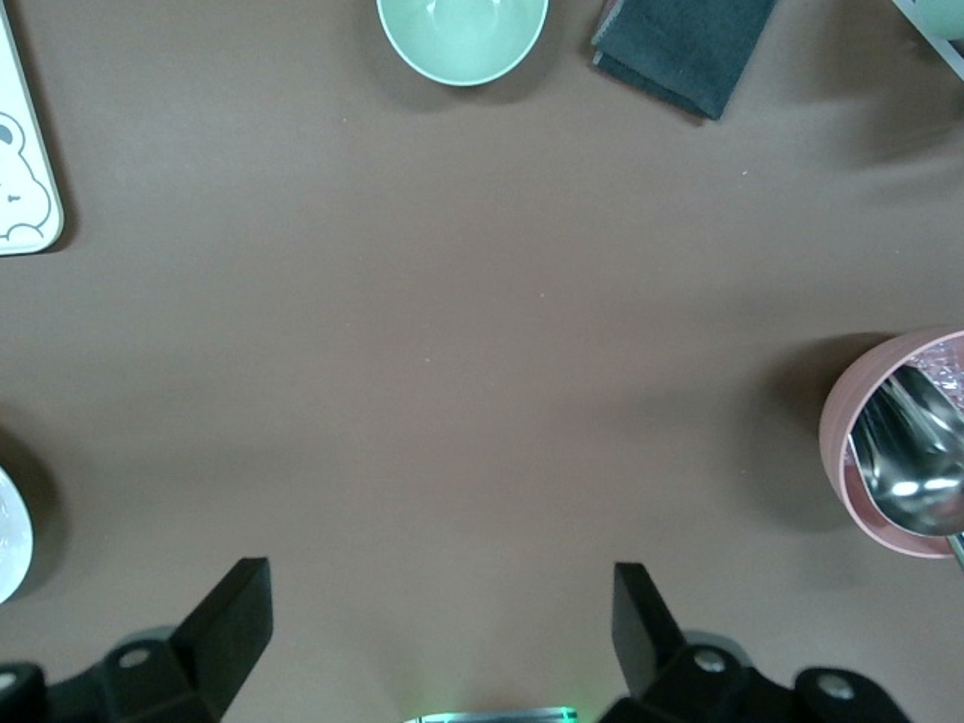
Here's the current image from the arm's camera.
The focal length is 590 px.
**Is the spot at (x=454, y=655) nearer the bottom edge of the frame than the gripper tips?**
Yes.

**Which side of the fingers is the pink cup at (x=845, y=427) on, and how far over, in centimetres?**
Maybe 30.8 cm to the right.

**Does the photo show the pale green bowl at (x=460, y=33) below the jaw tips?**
No.

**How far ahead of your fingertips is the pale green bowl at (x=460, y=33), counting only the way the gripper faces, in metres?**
0.321 m more.

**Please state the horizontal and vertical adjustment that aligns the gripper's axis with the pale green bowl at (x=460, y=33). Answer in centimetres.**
You'd move 0.6 cm to the left and 28.1 cm up.

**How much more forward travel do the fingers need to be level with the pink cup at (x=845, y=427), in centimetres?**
30.5 cm more.

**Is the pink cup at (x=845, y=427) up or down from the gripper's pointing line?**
For pointing at the pink cup at (x=845, y=427), the required vertical shift in the tool frame is down.

